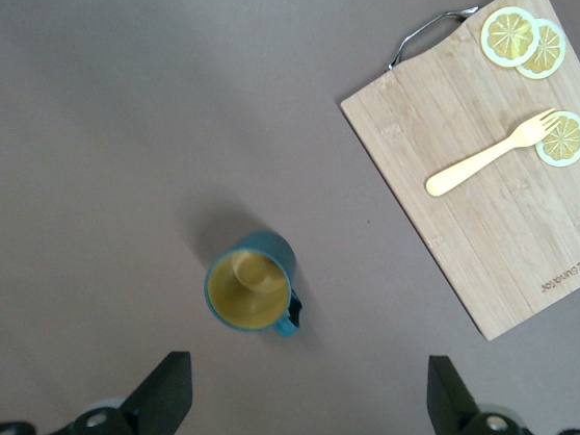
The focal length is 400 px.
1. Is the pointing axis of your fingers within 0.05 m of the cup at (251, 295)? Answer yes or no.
no
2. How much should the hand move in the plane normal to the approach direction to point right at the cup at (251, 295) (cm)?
left: 8.7 cm / down: 4.5 cm
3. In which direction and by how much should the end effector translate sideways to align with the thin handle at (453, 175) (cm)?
right: 13.8 cm
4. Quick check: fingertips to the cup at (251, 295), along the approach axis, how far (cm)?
around 29.5 cm
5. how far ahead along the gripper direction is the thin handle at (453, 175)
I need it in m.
around 0.282 m
